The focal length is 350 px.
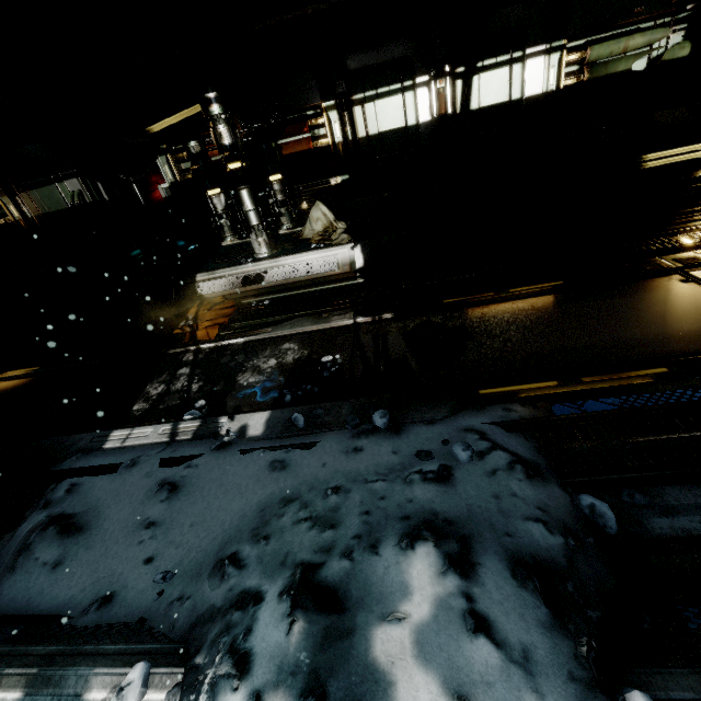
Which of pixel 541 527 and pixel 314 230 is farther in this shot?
pixel 314 230

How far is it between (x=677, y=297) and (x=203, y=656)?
15.1ft

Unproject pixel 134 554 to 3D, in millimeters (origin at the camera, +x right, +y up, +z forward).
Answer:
(-1339, -1265, 2170)

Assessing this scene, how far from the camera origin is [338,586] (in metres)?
1.43

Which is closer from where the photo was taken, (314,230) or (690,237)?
(690,237)

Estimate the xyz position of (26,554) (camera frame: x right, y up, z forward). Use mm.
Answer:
(-2114, -1334, 2289)

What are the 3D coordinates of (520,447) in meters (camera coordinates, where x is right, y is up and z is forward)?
(1.12, -0.64, 2.30)

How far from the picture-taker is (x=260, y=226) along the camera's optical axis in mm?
6027

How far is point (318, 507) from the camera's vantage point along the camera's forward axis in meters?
2.05

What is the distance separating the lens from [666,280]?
370cm

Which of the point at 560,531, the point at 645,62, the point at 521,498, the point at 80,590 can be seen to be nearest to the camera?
the point at 560,531

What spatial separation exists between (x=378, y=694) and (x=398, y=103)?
24.7 ft

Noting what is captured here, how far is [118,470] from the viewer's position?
2.95m

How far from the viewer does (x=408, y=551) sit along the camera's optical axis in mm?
1519

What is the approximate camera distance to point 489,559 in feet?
4.87

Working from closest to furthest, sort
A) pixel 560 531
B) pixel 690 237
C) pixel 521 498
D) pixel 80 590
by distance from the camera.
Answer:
pixel 560 531, pixel 521 498, pixel 80 590, pixel 690 237

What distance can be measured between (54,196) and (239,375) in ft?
23.2

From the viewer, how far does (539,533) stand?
1661 millimetres

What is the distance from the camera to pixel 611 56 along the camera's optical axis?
589cm

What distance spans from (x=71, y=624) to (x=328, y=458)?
162 centimetres

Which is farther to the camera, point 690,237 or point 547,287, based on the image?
point 690,237

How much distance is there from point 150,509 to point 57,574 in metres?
0.57

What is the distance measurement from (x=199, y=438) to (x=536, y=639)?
2.78 m
